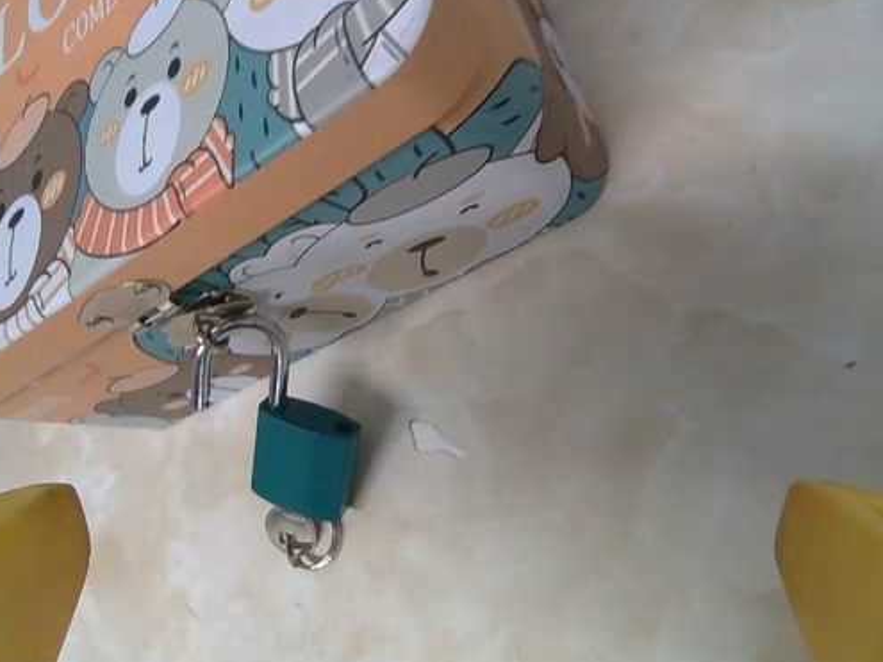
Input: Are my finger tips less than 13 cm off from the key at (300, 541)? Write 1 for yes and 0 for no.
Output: 1
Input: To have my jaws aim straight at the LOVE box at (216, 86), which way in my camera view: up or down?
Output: up
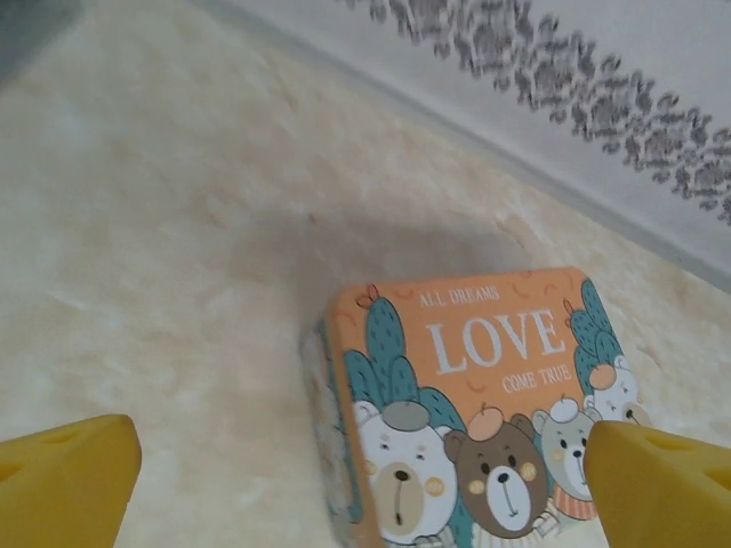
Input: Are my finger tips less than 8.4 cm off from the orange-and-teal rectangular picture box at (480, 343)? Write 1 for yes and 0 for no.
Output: 0
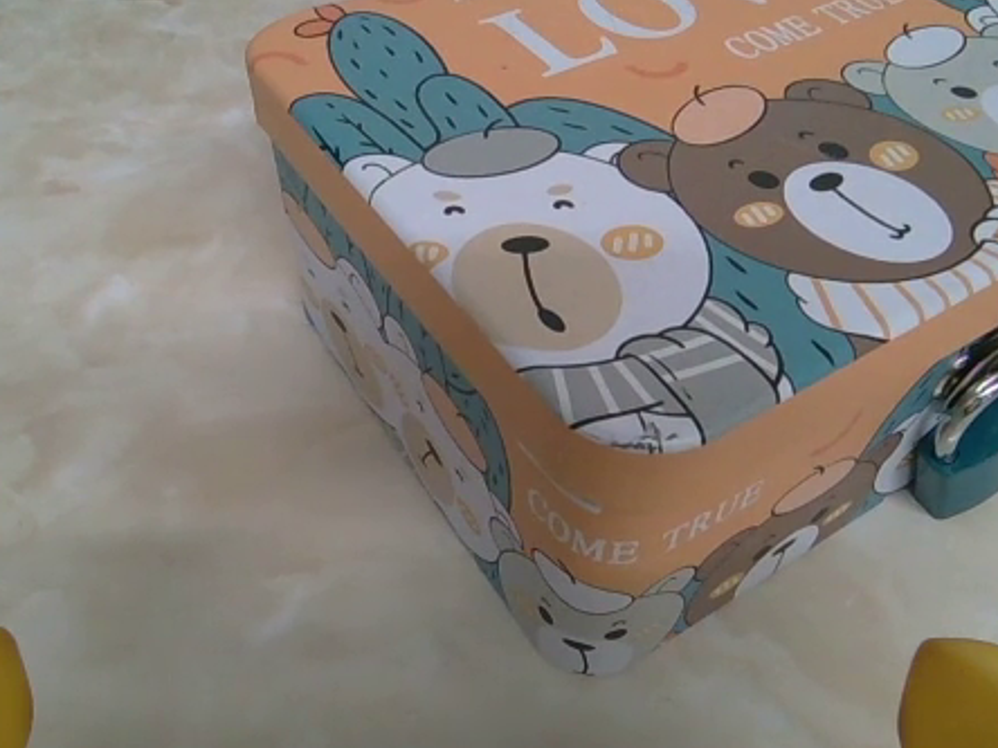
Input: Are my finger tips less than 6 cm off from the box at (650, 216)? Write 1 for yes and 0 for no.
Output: 0
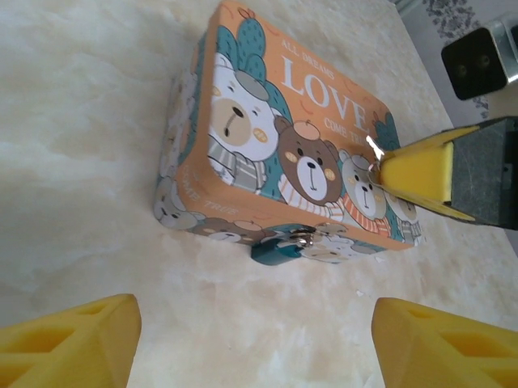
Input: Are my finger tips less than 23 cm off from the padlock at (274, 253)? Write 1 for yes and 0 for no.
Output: 1
